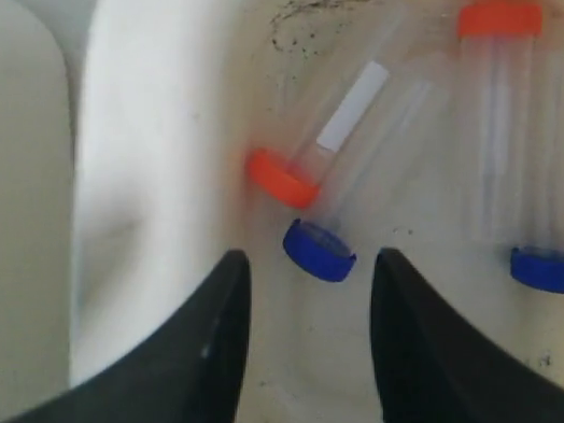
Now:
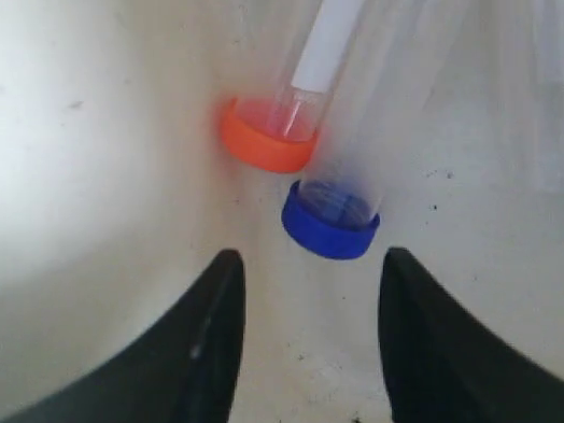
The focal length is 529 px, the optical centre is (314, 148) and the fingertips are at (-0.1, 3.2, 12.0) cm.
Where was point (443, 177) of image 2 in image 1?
[406, 232]
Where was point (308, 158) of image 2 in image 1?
[313, 199]
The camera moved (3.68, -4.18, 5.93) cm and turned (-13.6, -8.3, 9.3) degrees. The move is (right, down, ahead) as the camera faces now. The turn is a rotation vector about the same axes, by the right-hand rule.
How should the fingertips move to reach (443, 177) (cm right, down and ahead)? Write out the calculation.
Match in image 1: (406, 232)
Lens distortion: small
Corrected for the turn = (406, 232) rotated by (13.6, 8.3, -9.3) degrees = (489, 84)
Disparity in y = 84 - 177 = -93 px
Pixels from centre = 84 - 148 = -64 px
Depth = (focal length × move down - pixels from centre × move ahead) / disparity = (529 × (-4.18) - (-64) × 5.93) / (-93) = (-2211.22 - (-379.52)) / (-93) = -1831.7 / (-93) = 19.7 cm
Right of the camera = (x - centre x) × depth / focal length = (443 - 314) × 19.7 / 529 = 4.8 cm
Down from the camera = (y - centre y) × depth / focal length = (177 - 148) × 19.7 / 529 = 1.1 cm
Offset = (right, down, depth) - fingertips = (4.8, 1.1, 19.7) - (-0.1, 3.2, 12.0) = (4.9, -2.1, 7.7) cm
Is that point where the fingertips would close? no
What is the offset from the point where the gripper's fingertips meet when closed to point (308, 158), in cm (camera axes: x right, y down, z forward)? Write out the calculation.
Match in image 1: (313, 199)
Lens distortion: small
Corrected for the turn = (313, 199) rotated by (13.6, 8.3, -9.3) degrees = (388, 66)
Disparity in y = 66 - 158 = -92 px
Pixels from centre = 66 - 148 = -82 px
Depth = (focal length × move down - pixels from centre × move ahead) / disparity = (529 × (-4.18) - (-82) × 5.93) / (-92) = (-2211.22 - (-486.26)) / (-92) = -1724.96 / (-92) = 18.7 cm
Right of the camera = (x - centre x) × depth / focal length = (308 - 314) × 18.7 / 529 = -0.2 cm
Down from the camera = (y - centre y) × depth / focal length = (158 - 148) × 18.7 / 529 = 0.4 cm
Offset = (right, down, depth) - fingertips = (-0.2, 0.4, 18.7) - (-0.1, 3.2, 12.0) = (-0.1, -2.8, 6.7) cm
Is that point where the fingertips would close? no
